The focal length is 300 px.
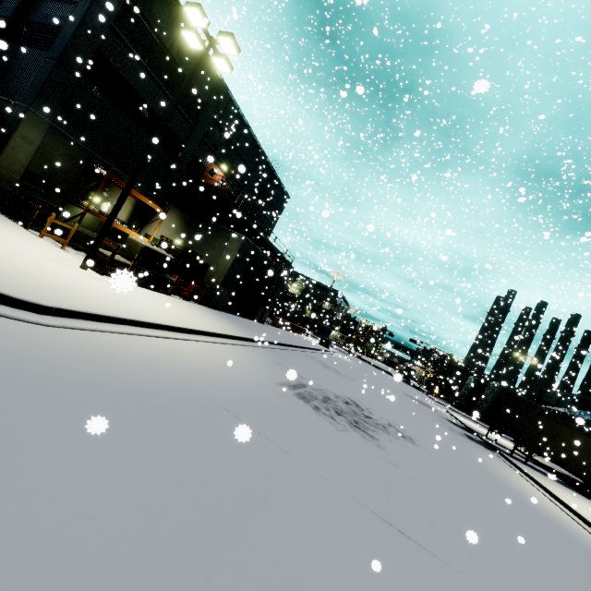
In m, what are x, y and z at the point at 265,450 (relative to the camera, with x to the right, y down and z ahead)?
(-0.50, 2.58, 4.93)

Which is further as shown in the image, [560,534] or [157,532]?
[560,534]

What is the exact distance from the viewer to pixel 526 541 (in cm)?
687

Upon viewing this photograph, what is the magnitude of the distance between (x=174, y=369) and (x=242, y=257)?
1312 centimetres

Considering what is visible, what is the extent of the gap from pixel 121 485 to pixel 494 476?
15150mm

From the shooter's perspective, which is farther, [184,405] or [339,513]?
[184,405]

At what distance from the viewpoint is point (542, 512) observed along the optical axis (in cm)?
1038

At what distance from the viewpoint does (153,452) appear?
3533 millimetres

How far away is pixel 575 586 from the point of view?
5.77m

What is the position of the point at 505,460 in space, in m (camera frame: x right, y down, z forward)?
(13.45, 10.55, 18.92)

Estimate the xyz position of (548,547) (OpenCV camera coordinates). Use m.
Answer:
(6.17, 6.15, 7.22)

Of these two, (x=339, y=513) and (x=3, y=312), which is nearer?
(x=339, y=513)

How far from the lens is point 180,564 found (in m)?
2.40

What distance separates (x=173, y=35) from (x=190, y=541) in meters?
24.0

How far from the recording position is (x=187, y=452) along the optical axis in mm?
3857

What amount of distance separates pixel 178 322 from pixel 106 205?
13.4 meters

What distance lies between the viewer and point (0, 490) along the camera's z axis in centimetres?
227

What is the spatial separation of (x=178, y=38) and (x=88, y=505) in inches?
938

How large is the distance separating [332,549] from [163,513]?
2.01 metres

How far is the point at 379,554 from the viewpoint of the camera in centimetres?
375

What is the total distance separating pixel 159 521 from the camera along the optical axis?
2.69 meters

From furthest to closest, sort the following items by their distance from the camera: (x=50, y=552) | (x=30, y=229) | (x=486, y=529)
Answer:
(x=30, y=229) > (x=486, y=529) > (x=50, y=552)

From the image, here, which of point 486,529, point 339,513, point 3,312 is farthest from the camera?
point 486,529
